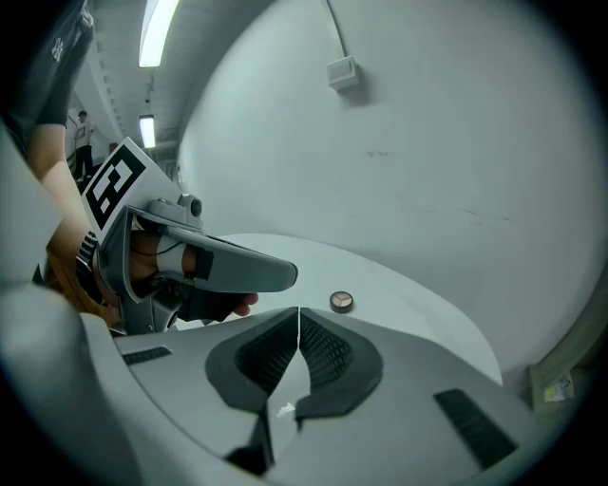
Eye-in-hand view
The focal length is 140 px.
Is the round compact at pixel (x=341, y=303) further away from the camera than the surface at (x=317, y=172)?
no
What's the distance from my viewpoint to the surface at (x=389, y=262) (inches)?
About 17.0 inches.
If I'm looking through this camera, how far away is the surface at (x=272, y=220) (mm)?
The depth is 776 millimetres.
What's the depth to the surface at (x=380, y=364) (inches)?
It's about 1.6 inches away.
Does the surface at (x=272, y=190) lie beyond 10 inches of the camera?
yes
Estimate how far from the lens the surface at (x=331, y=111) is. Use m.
Estimated at 0.377 metres.
